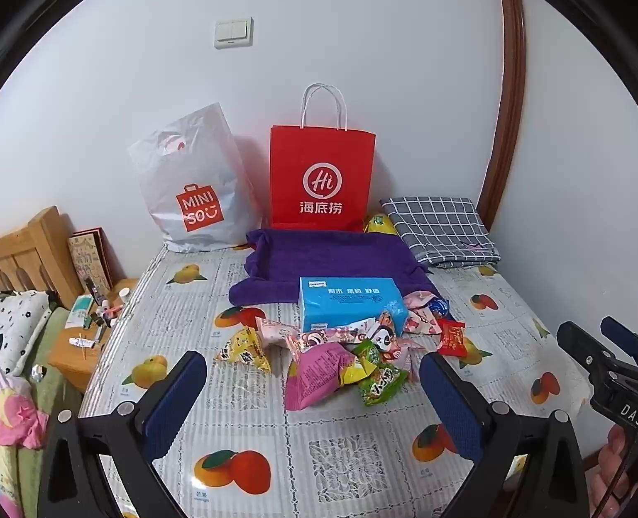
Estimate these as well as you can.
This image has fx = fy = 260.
### How far is the spot at [137, 211] from the spot at [335, 219]?
1) 87.1 cm
2) 23.9 cm
3) 56.6 cm
4) 36.7 cm
3) 56.6 cm

### By how much does the camera's distance to the spot at [335, 219] exceed its distance to the spot at [141, 152]?
1) 19.6 cm
2) 40.9 cm
1) 19.6 cm

### How far is the spot at [121, 316] from me, looking through this camera?
1) 35.2 cm
2) 74.3 cm
1) 35.2 cm

### what is distance between the spot at [399, 321] and the spot at [385, 292]
1) 2.3 cm
2) 4.9 cm
3) 10.3 cm
2) 4.9 cm

### So how far away from us is the spot at [399, 321] in this picture?
1) 10.5 cm
2) 35.4 cm
3) 19.3 cm
2) 35.4 cm

